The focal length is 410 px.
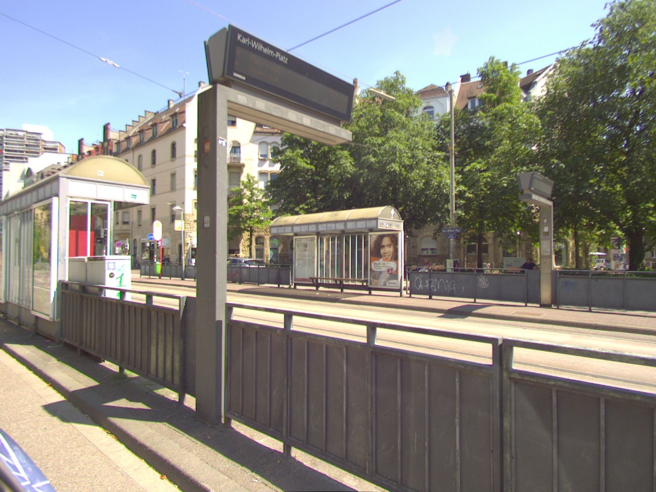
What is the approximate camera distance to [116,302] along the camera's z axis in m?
4.71

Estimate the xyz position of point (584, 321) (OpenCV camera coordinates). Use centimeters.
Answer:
(520, 149, 825)

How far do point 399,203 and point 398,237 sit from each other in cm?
1287

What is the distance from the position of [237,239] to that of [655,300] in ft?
133

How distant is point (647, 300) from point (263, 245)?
39548 millimetres

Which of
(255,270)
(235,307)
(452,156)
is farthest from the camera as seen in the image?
(452,156)

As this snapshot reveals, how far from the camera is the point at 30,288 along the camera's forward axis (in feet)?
23.5

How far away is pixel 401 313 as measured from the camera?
10.7 meters

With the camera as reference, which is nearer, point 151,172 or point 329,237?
point 329,237

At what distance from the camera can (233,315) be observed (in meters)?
10.5

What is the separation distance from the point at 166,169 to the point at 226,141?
4787 centimetres

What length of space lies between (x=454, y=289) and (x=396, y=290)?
6.72 feet

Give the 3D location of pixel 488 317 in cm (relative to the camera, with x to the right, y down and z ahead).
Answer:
(374, 161, 953)

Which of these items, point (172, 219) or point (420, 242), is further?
point (172, 219)

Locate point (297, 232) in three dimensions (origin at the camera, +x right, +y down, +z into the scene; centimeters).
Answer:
(-112, -48, 1489)

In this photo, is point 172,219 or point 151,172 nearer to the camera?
point 172,219

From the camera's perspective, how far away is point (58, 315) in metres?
6.08

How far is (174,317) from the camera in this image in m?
10.1

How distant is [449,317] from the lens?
9.85m

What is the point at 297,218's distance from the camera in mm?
15270

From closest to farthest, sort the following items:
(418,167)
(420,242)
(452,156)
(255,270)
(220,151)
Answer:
(220,151)
(255,270)
(452,156)
(418,167)
(420,242)

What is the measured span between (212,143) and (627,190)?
22.0 meters

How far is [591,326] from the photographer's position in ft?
26.7
